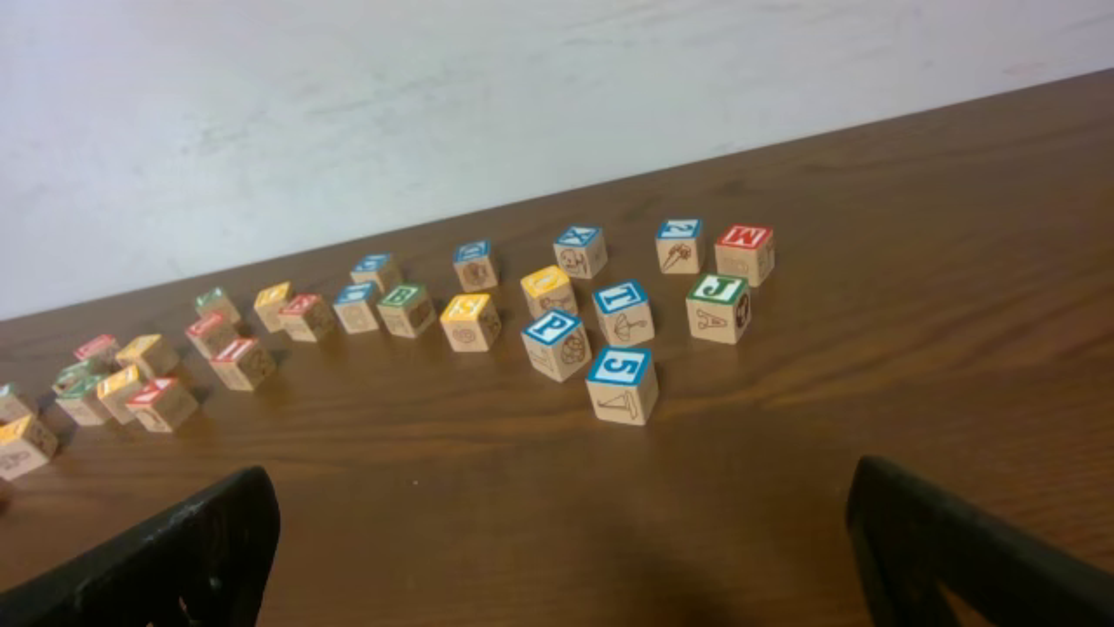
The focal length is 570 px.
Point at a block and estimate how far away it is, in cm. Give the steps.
Position in the image: (620, 377)
Opposite edges: (622, 349), (622, 422)
Size in the image = 422 - 349 = 73 px
Real size ≈ 4.0 cm
Distance = focal length · real size / size in the image = 570 · 4.0 / 73 = 31.2 cm
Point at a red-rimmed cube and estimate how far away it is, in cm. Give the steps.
Position in the image: (164, 403)
Opposite edges: (146, 385), (178, 424)
Size in the image = √((178 - 146)² + (424 - 385)²) = 50 px
Real size ≈ 3.7 cm
Distance = focal length · real size / size in the image = 570 · 3.7 / 50 = 42.2 cm
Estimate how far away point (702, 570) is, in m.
0.24
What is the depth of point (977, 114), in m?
0.52
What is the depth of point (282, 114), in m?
0.57
